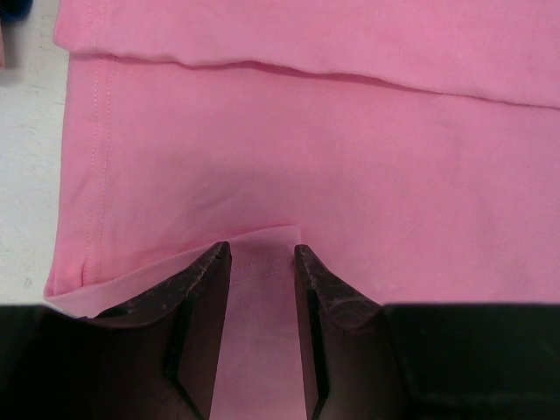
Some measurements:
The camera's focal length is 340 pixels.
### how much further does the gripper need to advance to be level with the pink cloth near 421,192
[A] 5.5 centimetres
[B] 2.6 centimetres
[B] 2.6 centimetres

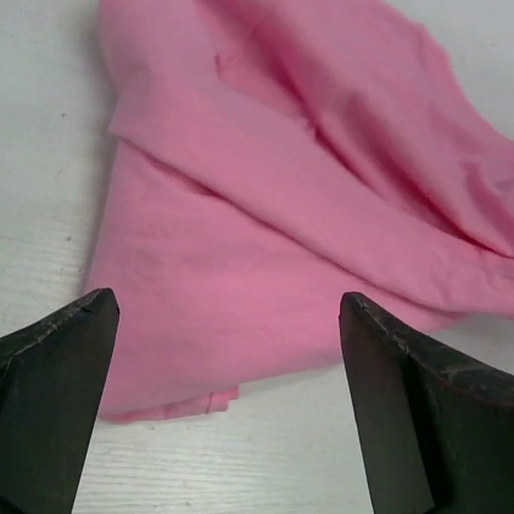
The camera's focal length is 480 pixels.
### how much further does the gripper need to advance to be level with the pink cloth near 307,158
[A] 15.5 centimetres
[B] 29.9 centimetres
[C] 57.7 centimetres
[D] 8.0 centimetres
[A] 15.5 centimetres

